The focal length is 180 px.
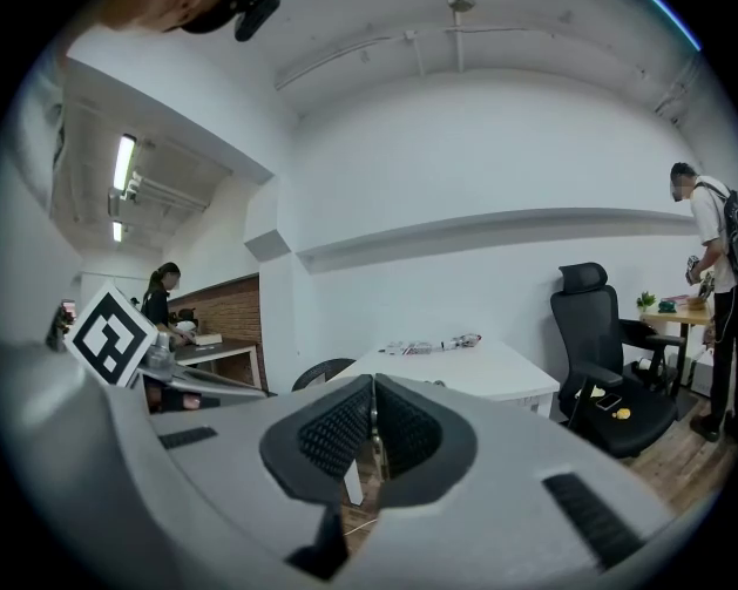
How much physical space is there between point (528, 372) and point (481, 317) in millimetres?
518

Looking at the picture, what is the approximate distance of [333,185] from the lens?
3.830 feet

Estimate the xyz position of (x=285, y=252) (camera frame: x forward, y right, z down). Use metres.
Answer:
(1.271, -0.642, -0.323)

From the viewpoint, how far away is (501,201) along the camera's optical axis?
0.786m

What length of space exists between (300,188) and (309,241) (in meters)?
0.511

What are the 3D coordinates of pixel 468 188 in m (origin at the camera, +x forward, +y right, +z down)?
(0.853, 0.582, -0.621)

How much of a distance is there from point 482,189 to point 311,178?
4.110 ft

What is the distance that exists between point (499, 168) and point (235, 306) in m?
2.766

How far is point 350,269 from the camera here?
127.5 cm

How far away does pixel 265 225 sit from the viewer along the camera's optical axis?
116.4cm

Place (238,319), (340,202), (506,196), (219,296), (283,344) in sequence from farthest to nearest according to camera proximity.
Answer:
(219,296), (238,319), (283,344), (340,202), (506,196)

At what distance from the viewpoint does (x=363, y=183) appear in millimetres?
1085

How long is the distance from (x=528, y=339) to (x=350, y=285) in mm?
1232

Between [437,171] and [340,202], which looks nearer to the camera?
[437,171]

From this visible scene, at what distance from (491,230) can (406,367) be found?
964 mm

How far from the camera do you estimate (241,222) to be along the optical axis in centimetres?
165.6

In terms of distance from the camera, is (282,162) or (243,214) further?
(243,214)

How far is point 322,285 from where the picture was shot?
1.358 metres

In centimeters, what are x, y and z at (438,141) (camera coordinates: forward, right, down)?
(91.0, 46.3, -103.1)

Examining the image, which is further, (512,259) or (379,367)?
(512,259)

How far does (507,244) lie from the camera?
90.6cm

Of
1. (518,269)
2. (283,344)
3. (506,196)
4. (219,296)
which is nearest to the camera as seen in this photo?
(506,196)

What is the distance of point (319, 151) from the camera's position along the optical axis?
1.242 m
